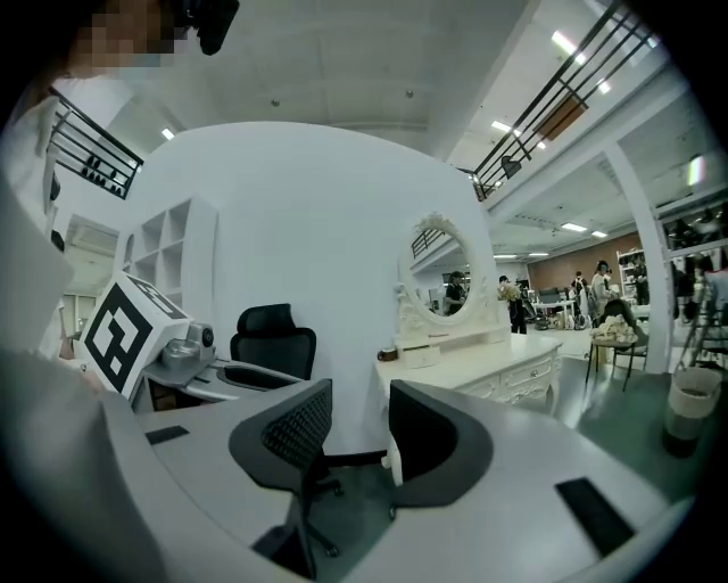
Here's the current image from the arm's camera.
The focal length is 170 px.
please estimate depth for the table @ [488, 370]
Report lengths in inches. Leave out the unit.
21.4
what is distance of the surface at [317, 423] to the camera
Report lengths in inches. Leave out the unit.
3.4
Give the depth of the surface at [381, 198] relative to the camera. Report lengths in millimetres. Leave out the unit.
1031
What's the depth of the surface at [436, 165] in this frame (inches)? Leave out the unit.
43.2
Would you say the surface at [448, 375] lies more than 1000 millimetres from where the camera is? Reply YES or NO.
NO.
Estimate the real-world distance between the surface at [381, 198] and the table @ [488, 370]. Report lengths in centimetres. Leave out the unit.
110.4
